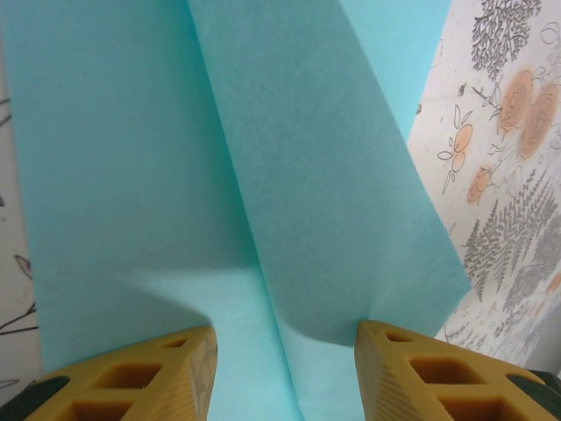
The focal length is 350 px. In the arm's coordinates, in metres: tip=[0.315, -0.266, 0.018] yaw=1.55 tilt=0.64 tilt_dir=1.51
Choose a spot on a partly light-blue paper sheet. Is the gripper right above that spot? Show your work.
Partly light-blue paper sheet: pixel (143, 239)
Where the gripper would land: (273, 329)
Error right in the image ≈ -0.027 m
Error up in the image ≈ 0.037 m
Image right, in the arm's axes = (cos(yaw), sin(yaw)) = (cos(1.55), sin(1.55)) = (0.021, 1.000)
Image up, in the arm's axes = (-sin(yaw), cos(yaw)) = (-1.000, 0.021)
Move = error right × image right + error up × image up = -0.027 × (0.021, 1.000) + 0.037 × (-1.000, 0.021) = (-0.038, -0.026) m
New position = tip + move = (0.315, -0.266) + (-0.038, -0.026) = (0.277, -0.292) m
Length of the move = √((-0.038)² + (-0.026)²) = 0.046 m
Lined up (within 0.02 m)? 0.046 ≥ 0.02, so no
